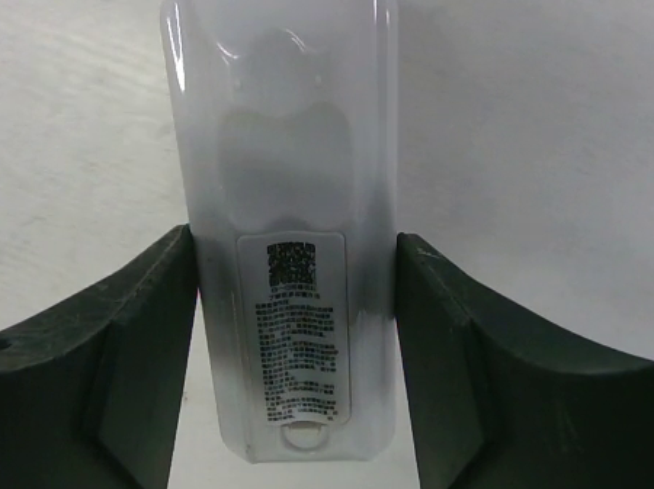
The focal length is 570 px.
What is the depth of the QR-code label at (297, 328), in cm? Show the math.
Real size ≈ 2.2 cm
Opposite edges: (249, 331), (346, 326)
Size in pixels = sqrt((346 - 249)^2 + (331 - 326)^2) = 97 px
Depth = focal length * real size / size in pixels = 570 * 2.2 / 97 = 12.9 cm
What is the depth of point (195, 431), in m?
0.25
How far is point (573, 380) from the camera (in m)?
0.05
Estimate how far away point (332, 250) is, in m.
0.12
